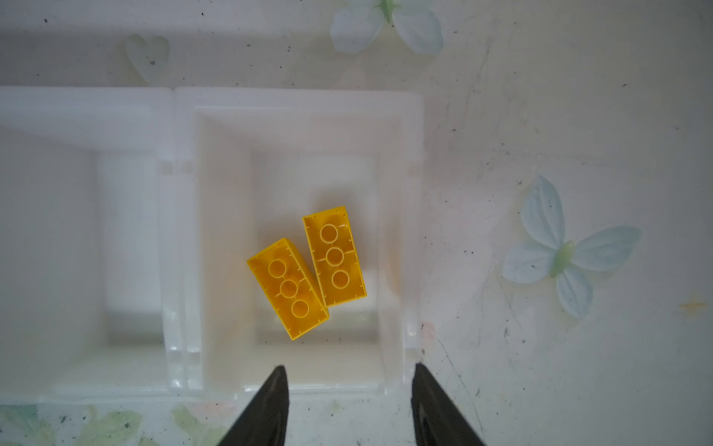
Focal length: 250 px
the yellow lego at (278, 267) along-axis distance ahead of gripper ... 87 millimetres.
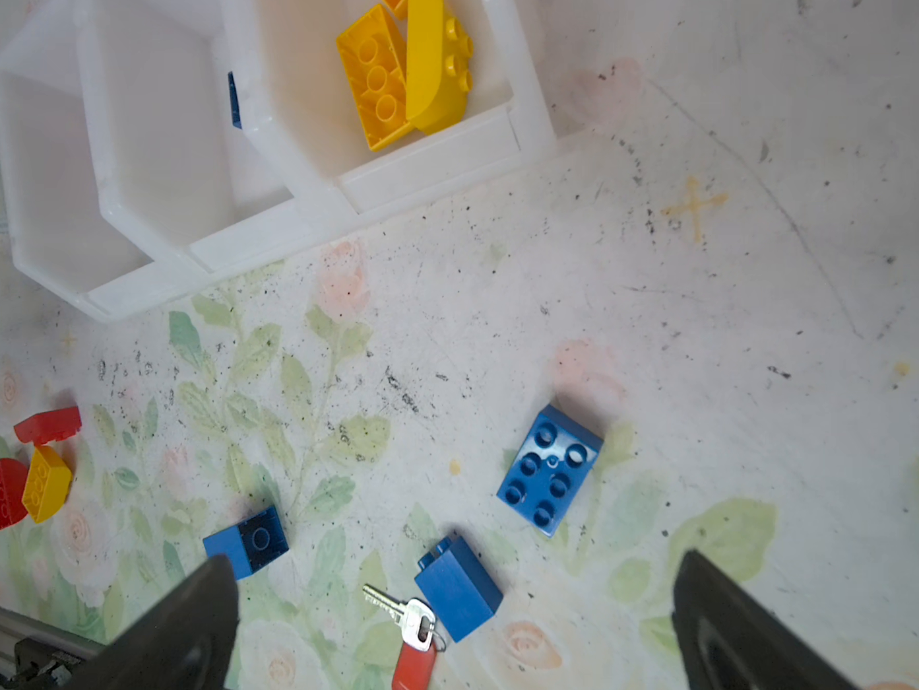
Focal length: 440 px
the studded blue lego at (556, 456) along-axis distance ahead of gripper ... 98 millimetres.
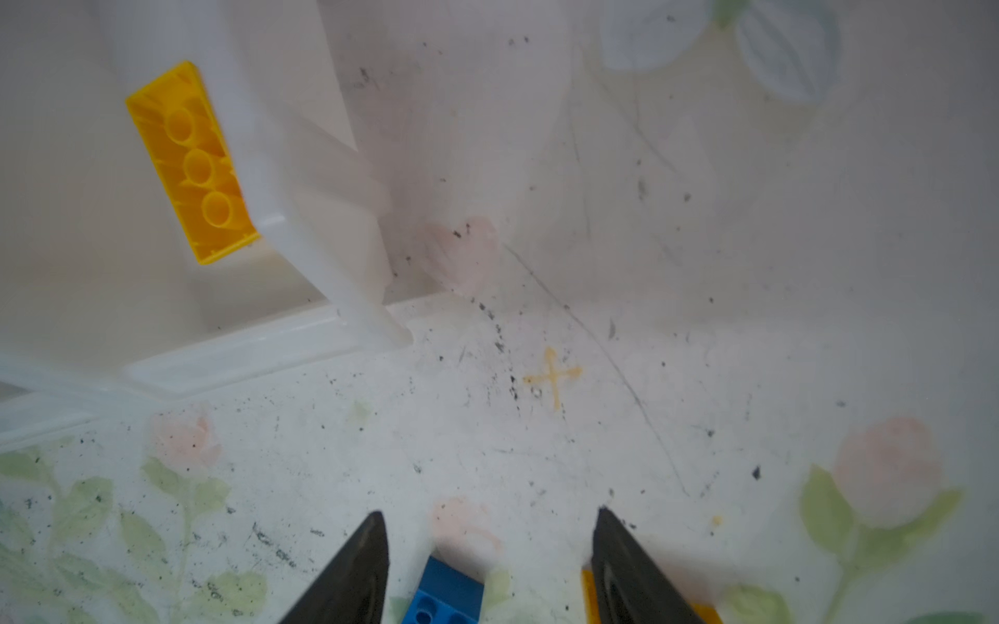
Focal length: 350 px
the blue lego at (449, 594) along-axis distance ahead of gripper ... 33 millimetres.
